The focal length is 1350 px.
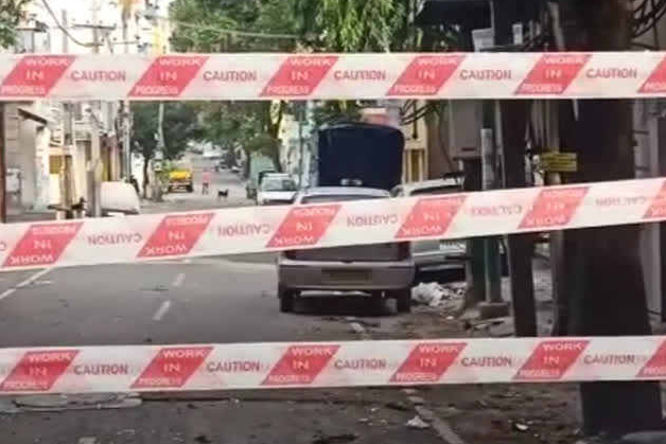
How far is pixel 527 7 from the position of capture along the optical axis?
14.2 meters

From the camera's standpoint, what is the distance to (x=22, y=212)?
4222 centimetres

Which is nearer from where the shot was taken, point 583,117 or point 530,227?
point 530,227

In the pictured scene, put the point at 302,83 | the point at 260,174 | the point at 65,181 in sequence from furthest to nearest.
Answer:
the point at 260,174
the point at 65,181
the point at 302,83

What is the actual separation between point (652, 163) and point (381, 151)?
56.7 feet

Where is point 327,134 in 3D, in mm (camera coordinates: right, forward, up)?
(-143, 33097, 2148)

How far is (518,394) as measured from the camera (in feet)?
37.4

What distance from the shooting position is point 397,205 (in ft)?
18.4

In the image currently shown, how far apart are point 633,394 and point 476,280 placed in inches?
377

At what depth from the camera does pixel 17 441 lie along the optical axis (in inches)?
372

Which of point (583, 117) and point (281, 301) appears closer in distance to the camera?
point (583, 117)

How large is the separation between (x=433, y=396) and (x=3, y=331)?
6952 millimetres

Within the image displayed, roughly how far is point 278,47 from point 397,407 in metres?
24.9

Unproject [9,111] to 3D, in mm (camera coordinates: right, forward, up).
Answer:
(-10036, 41814, 3418)

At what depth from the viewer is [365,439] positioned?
942cm

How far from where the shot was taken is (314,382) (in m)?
5.66

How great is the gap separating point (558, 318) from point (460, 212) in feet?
17.6

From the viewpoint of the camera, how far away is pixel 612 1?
863 centimetres

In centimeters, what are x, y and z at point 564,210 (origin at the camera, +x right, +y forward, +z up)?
(98, 578, 5)

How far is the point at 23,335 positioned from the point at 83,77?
35.9 feet

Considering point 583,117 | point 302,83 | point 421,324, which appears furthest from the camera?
point 421,324

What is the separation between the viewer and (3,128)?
38411mm

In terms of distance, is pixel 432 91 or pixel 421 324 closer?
pixel 432 91
